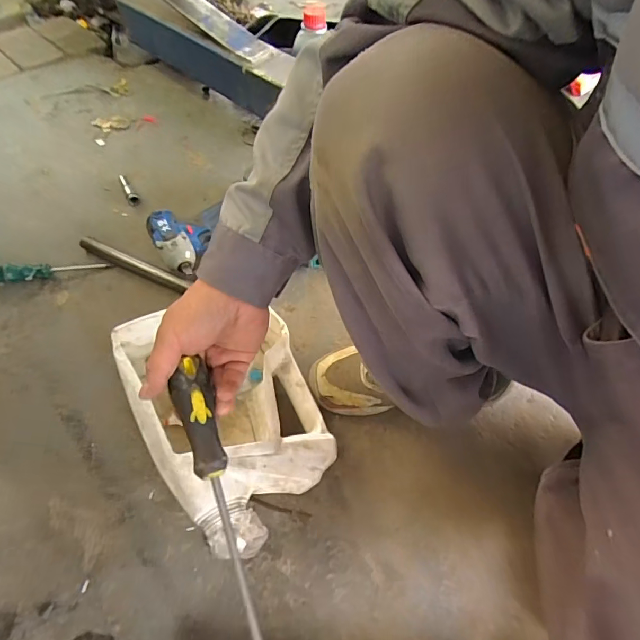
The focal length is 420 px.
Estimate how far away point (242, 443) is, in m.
0.503
